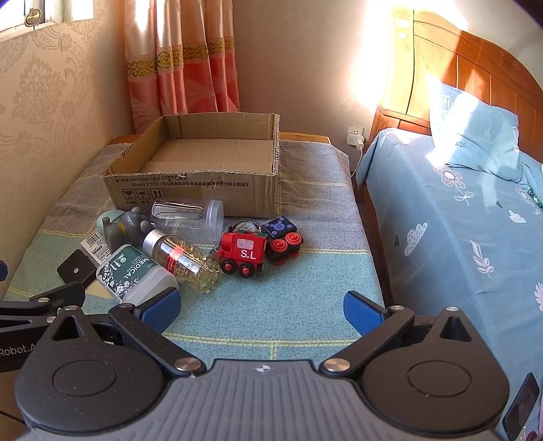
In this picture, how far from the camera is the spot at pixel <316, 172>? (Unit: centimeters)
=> approximately 46.1 centimeters
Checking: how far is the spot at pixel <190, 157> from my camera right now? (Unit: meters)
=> approximately 0.459 meters
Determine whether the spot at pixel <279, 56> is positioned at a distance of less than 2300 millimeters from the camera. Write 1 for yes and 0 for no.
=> 1
